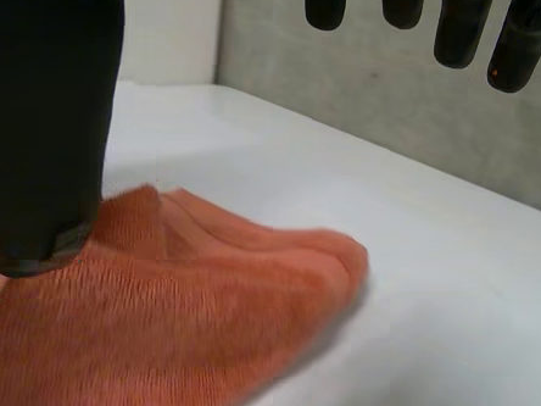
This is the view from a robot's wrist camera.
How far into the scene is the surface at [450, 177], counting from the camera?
25.2in from the camera.
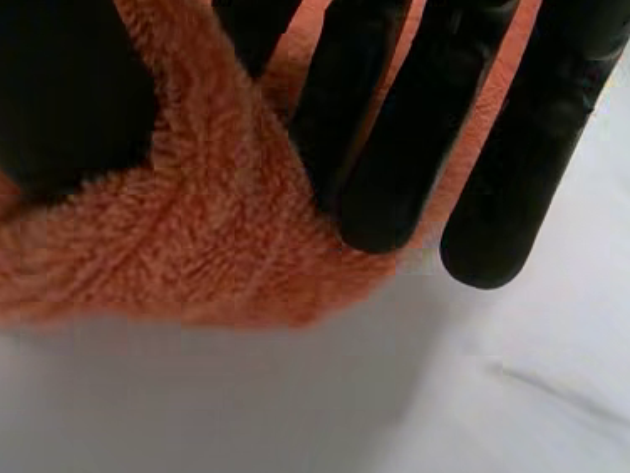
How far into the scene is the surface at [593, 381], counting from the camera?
6.9in from the camera.
